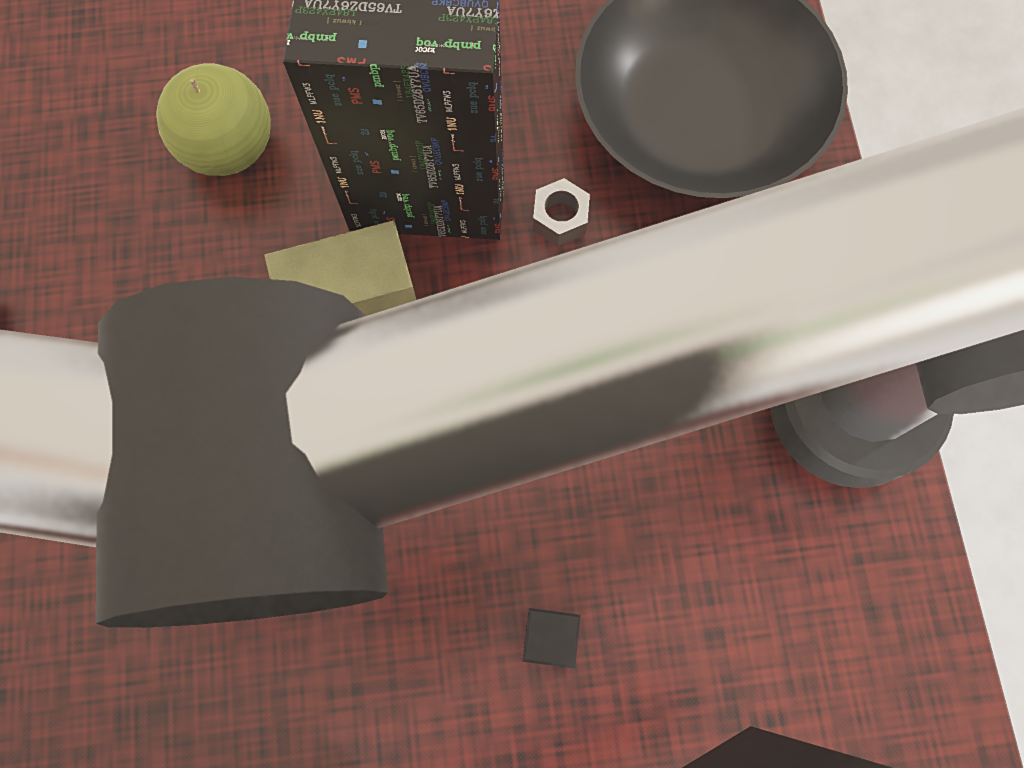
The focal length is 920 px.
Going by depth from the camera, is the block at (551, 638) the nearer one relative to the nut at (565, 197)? yes
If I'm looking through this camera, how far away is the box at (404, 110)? ~430 millimetres
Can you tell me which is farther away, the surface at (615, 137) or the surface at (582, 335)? the surface at (615, 137)
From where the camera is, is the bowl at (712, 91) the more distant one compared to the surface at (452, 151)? yes
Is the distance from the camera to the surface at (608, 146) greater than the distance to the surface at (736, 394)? yes
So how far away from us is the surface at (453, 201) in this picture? ~514 millimetres
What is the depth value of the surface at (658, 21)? ~584 millimetres
